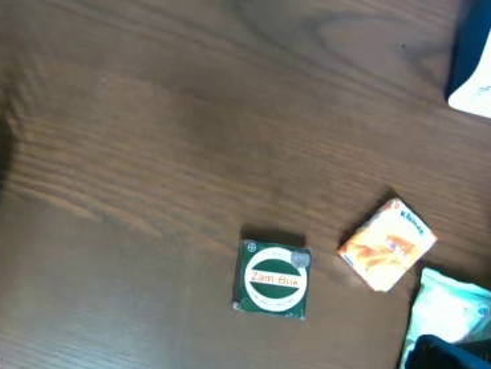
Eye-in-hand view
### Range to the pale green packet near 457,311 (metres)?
The distance between the lens and the pale green packet near 457,311 is 0.412 metres.

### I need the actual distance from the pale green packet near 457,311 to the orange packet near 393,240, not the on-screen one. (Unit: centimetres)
A string stretched from the pale green packet near 457,311 to the orange packet near 393,240 would measure 10.1 centimetres.

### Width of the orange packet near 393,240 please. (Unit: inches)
A grasp on the orange packet near 393,240 requires a jaw opening of about 3.0 inches.

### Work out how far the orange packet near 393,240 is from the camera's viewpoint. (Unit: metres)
From where the picture was taken, the orange packet near 393,240 is about 0.393 metres away.

